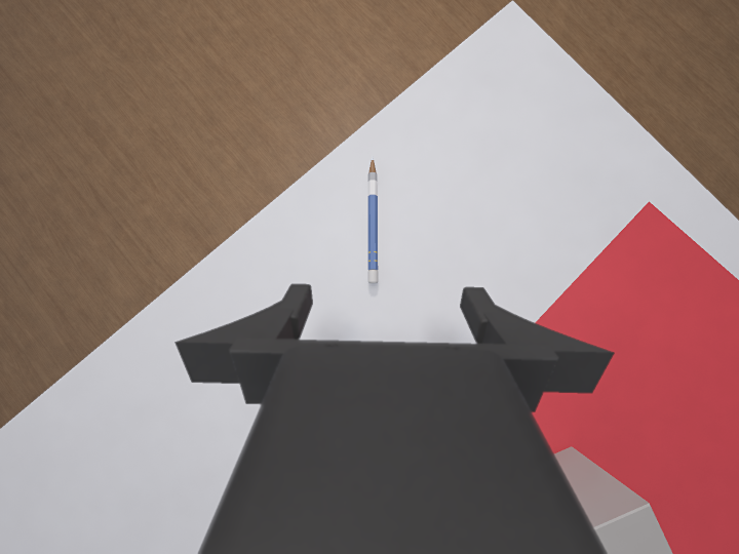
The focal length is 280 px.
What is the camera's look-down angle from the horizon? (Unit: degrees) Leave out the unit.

85

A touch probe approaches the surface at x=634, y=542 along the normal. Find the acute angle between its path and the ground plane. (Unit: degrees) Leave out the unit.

90

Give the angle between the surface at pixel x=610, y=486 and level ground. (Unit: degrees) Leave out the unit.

90

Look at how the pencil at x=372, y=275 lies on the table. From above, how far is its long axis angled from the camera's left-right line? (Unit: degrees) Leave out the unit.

90

